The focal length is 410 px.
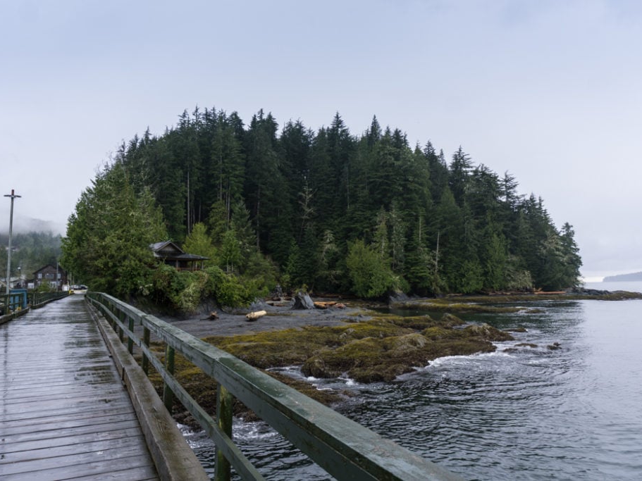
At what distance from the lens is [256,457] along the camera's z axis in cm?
835

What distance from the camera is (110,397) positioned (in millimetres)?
5593

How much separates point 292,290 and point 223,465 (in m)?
63.4

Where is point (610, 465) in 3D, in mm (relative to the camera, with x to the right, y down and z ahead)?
(6191, 4808, 8993)

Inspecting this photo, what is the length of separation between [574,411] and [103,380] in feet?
40.8

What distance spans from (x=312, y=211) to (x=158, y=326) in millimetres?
75021

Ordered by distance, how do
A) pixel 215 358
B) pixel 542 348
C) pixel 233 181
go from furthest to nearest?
pixel 233 181
pixel 542 348
pixel 215 358

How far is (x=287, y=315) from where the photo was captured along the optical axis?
109ft

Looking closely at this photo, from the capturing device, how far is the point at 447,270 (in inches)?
2798

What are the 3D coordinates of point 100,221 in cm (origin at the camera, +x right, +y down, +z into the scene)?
(-1813, -157, 3371)

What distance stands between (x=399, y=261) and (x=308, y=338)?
47694 millimetres

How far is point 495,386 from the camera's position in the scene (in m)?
14.2

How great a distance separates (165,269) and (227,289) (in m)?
5.47

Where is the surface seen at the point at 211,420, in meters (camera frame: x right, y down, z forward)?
(-0.72, 1.18, 2.69)

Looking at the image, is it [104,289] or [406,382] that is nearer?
[406,382]

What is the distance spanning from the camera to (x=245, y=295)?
3653cm

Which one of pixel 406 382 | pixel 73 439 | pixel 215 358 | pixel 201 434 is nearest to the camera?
pixel 215 358

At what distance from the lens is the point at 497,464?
28.4ft

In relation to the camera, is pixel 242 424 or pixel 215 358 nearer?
pixel 215 358

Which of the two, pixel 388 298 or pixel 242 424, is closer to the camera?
pixel 242 424

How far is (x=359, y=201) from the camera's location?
72.8m

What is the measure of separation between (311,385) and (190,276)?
23.0 metres

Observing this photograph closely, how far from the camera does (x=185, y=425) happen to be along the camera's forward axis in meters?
9.01
